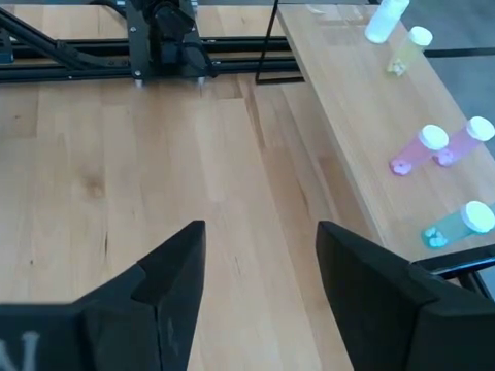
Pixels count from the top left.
**Question:** State the lateral offset of the pink bottle at (x=430, y=140) with respect to the gripper tips. A rough figure will do.
**Answer:** Seen from the wrist camera, the pink bottle at (x=430, y=140) is offset from the fingertips by 7 in to the right.

**Question:** Lateral offset direction of the pale round bottle cap at (x=479, y=216) relative to the TCP: left or right?
**Answer:** The pale round bottle cap at (x=479, y=216) is positioned to the gripper's right.

**Question:** What forward distance along the approach axis separates the fingertips from the pink bottle at (x=430, y=140)? A rough figure will do.
**Answer:** The approach depth from the fingertips to the pink bottle at (x=430, y=140) is about 9 in.

**Question:** Would the hand remain short of the pale round bottle cap at (x=479, y=216) following a 3 in forward move along its axis?
**Answer:** yep

